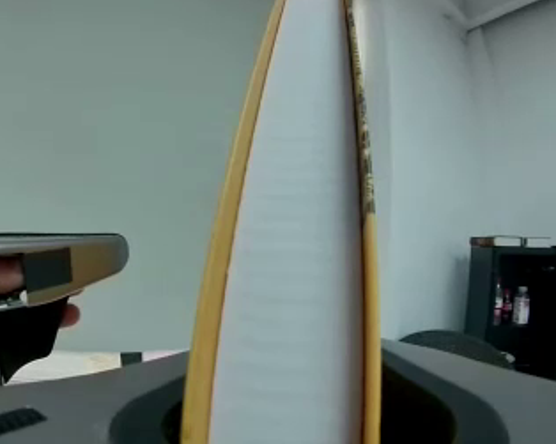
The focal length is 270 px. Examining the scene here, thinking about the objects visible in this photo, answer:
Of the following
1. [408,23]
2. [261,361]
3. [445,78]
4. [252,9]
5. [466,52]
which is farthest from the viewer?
[466,52]

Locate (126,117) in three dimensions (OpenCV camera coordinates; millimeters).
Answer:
(-541, -359, 856)

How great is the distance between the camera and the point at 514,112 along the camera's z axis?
1399mm

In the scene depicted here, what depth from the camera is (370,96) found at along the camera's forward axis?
121.6cm

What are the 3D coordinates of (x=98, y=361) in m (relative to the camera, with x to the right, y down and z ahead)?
(-0.702, 0.541, 0.896)

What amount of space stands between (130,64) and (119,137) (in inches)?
11.15

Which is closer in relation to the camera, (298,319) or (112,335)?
(298,319)

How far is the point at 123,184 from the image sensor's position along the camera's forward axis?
859mm

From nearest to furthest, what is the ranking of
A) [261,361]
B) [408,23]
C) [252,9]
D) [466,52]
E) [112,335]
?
[261,361] < [112,335] < [252,9] < [408,23] < [466,52]

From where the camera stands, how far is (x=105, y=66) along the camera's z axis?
2.654ft

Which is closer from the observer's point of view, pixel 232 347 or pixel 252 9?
pixel 232 347

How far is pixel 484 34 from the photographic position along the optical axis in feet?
4.988

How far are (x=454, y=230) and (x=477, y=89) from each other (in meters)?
1.238

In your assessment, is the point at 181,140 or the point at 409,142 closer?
the point at 181,140

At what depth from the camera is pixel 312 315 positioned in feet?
0.228

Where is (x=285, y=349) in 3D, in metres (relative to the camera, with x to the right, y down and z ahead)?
(0.002, 0.033, 0.067)

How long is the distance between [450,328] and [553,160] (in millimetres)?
1297

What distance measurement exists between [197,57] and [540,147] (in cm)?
210.6

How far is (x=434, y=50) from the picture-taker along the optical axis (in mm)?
1358

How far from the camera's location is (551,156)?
1.193 metres

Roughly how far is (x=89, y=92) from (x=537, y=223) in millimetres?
2449

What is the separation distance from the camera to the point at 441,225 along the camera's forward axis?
1305 millimetres

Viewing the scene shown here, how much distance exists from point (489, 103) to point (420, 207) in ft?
4.147
